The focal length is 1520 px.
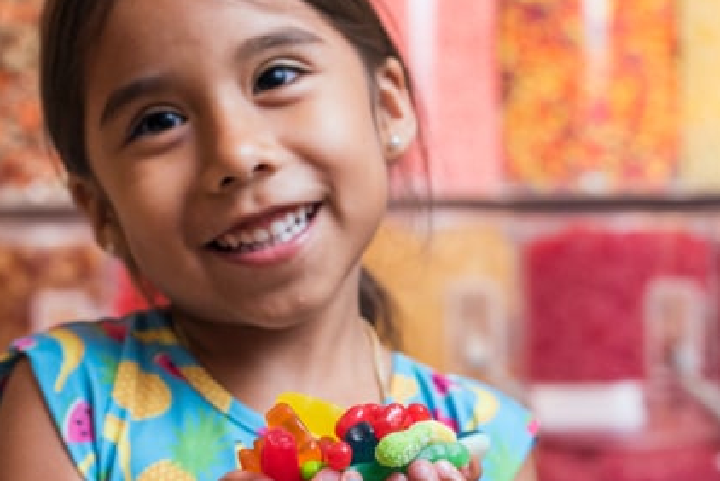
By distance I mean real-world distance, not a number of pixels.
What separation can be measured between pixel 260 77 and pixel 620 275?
83cm

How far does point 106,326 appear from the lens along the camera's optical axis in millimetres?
954

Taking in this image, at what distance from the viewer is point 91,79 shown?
2.94 ft

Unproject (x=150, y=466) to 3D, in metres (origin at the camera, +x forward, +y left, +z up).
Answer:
(0.87, 0.12, -0.13)

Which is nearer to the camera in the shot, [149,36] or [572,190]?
[149,36]

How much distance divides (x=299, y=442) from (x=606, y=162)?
3.46 ft

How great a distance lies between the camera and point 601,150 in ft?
5.50

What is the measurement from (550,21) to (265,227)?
36.7 inches

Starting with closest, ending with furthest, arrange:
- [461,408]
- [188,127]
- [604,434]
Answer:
[188,127], [461,408], [604,434]

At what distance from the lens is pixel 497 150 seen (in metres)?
1.69

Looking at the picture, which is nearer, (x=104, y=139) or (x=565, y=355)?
(x=104, y=139)

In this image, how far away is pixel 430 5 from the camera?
171 centimetres

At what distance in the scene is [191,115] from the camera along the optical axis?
2.76ft

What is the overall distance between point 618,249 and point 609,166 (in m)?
0.11

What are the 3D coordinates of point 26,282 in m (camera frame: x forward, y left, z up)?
(1.59, 0.35, -0.04)

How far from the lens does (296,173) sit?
33.3 inches

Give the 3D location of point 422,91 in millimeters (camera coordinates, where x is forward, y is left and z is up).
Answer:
(1689, -69, 166)

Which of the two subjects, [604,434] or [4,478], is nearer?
[4,478]

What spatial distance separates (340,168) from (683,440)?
2.72 ft

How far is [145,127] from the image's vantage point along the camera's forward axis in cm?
86

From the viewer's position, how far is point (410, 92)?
100cm

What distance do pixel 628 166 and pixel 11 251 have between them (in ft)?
2.22

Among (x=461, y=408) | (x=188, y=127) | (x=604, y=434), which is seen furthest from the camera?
(x=604, y=434)
